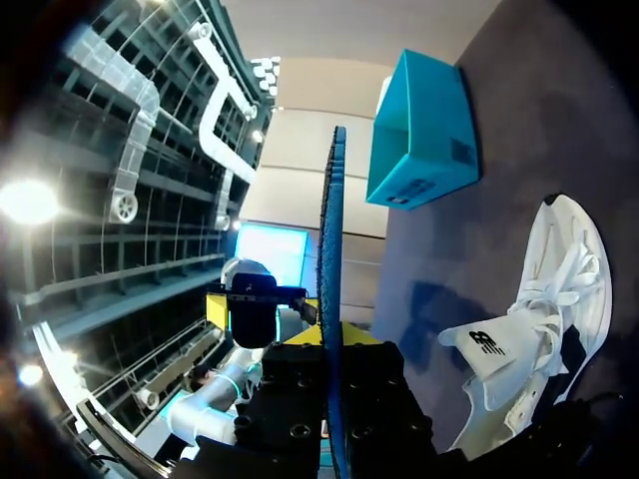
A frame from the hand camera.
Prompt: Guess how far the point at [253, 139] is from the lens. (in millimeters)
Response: 5606 millimeters

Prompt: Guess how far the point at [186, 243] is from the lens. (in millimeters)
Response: 5020 millimeters

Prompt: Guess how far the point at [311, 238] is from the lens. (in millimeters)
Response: 1858 millimeters

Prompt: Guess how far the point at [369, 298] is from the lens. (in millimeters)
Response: 2029 millimeters

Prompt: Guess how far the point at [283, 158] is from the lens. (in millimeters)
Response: 2082 millimeters

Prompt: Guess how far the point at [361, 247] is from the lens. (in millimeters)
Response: 1921 millimeters

